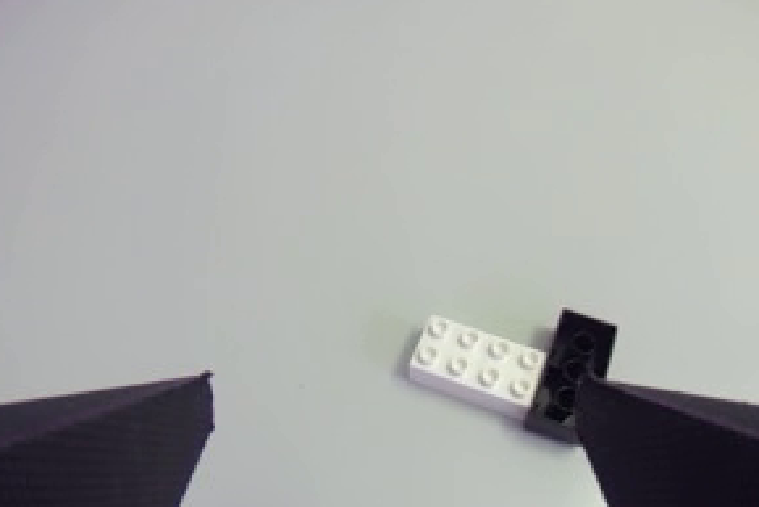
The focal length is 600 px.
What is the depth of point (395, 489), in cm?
26.7
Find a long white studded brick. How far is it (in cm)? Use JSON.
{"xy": [481, 369], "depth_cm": 28.5}
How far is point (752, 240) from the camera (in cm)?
35.6
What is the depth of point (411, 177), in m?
0.39
